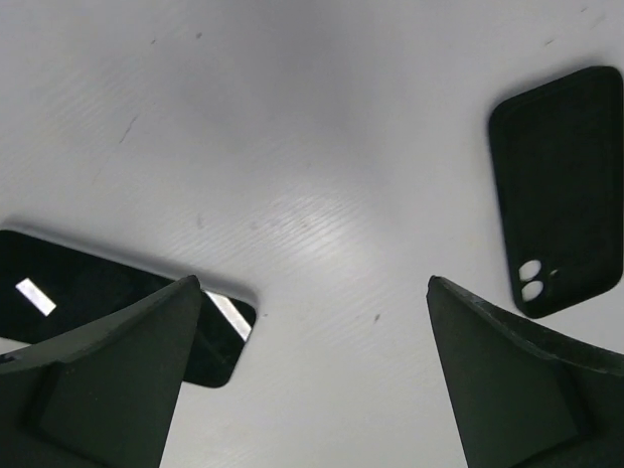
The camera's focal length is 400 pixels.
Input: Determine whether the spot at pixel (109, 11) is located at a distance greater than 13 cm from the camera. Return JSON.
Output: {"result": true}
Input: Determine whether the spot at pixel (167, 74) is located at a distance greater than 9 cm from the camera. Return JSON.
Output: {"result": true}
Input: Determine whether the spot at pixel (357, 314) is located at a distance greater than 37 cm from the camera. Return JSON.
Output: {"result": false}
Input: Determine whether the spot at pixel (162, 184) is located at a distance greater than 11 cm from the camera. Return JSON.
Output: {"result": true}
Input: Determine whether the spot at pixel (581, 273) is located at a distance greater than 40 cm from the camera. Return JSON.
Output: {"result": false}
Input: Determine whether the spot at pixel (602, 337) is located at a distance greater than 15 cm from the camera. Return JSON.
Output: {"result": true}
